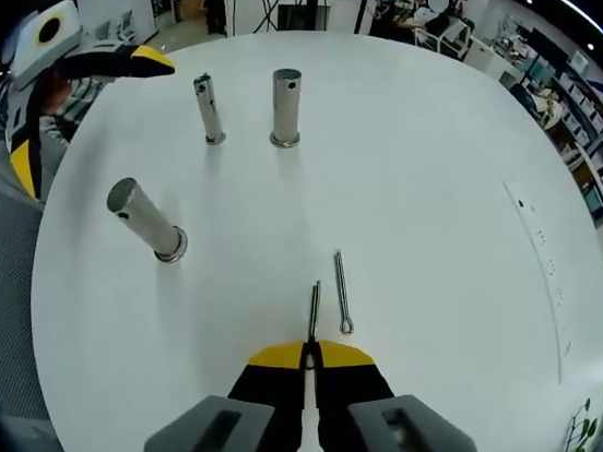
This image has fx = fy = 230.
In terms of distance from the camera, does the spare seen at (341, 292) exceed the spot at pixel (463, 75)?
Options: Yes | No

No

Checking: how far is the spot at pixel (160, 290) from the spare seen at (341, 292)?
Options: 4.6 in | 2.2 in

4.6 in

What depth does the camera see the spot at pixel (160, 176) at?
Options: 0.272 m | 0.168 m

0.168 m

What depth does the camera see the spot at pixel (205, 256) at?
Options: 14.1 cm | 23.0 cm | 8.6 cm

14.1 cm

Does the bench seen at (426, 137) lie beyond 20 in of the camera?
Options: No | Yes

No

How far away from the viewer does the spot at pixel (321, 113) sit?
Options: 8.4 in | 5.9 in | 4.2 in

8.4 in

